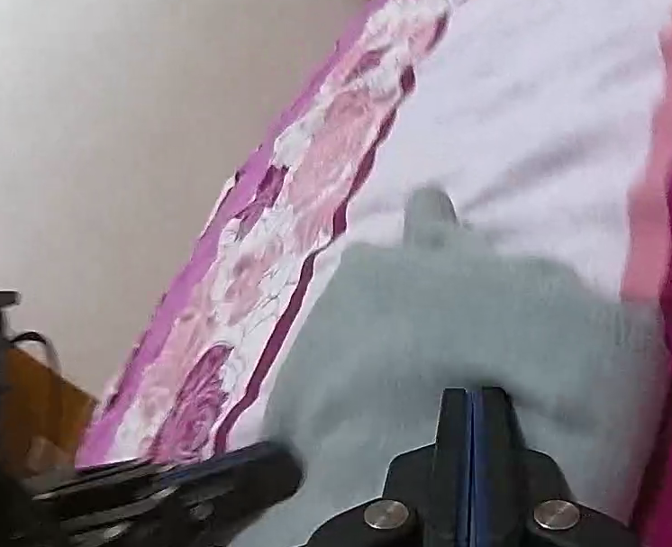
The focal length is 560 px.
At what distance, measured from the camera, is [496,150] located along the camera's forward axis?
0.727 feet

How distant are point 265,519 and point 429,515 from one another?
0.115m

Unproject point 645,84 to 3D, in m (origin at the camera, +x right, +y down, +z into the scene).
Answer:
(0.104, -0.067, 0.162)

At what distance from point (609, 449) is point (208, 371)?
31.1 centimetres

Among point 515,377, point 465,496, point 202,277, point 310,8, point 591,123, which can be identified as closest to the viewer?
point 465,496

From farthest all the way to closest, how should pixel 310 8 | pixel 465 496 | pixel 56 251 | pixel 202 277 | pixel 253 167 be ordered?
pixel 310 8
pixel 56 251
pixel 253 167
pixel 202 277
pixel 465 496

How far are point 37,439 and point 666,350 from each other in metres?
1.572

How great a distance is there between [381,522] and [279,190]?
0.439 m

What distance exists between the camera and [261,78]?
1.817 meters

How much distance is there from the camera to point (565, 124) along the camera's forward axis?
190 millimetres

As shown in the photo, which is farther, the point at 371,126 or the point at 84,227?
the point at 84,227

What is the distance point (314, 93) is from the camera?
0.670 meters

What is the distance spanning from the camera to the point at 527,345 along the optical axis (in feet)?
0.394

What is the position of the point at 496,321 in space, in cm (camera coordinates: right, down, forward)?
(3.9, 1.2, 13.2)

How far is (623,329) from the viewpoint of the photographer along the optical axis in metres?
0.105

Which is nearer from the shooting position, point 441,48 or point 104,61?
point 441,48

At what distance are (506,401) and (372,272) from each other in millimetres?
79

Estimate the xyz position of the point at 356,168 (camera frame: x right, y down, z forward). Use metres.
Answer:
(0.012, -0.069, 0.362)

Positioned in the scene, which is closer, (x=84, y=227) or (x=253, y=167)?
(x=253, y=167)

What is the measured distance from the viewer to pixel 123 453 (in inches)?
18.36

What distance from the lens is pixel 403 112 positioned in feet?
1.133

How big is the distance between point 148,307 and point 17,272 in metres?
0.428

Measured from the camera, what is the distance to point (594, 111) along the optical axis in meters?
0.178
